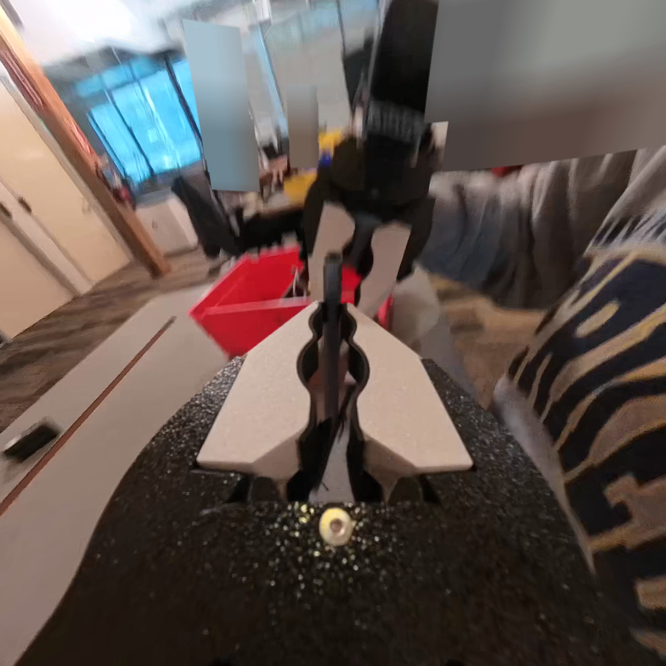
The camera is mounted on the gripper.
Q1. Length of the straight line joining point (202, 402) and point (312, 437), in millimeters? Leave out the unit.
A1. 32

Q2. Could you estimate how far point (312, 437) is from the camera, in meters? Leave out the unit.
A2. 0.074

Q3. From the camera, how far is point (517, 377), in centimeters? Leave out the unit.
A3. 27.6

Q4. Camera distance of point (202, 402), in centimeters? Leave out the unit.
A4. 7.8

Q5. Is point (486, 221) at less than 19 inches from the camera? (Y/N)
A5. Y

